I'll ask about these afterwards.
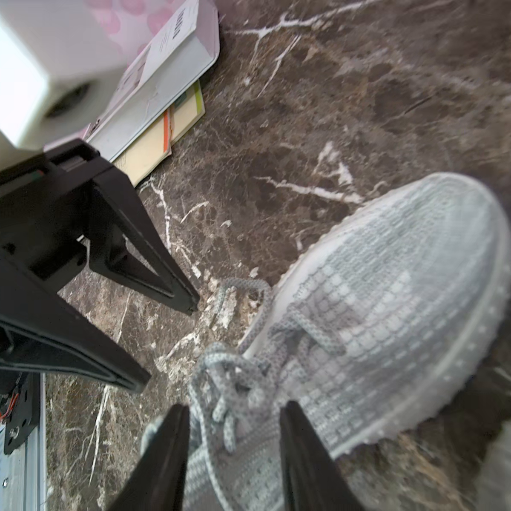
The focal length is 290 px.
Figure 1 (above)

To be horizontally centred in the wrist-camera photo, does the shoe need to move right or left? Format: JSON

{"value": "left"}

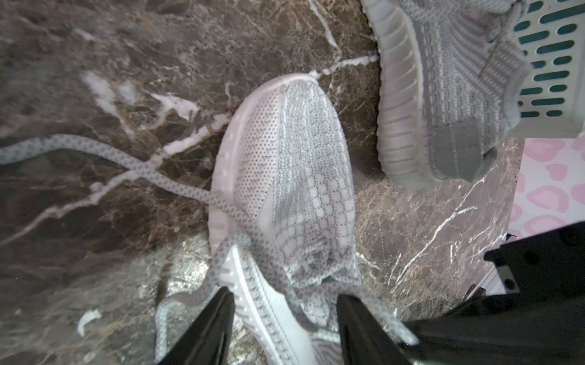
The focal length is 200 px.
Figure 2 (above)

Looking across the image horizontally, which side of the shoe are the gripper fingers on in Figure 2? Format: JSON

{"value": "left"}

